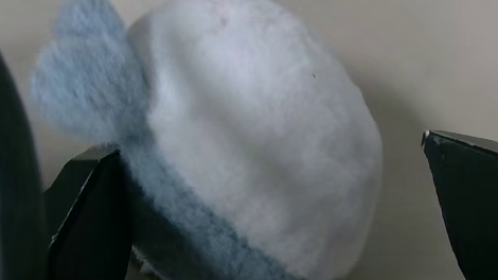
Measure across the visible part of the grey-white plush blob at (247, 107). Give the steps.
Physical size ≈ 5.1 cm
Edges: (128, 192), (329, 50)
Apparent size = √((329 - 128)² + (192 - 50)²) = 246 px
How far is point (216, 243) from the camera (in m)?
0.073
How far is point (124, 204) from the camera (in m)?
0.081
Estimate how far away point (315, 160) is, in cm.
7.8
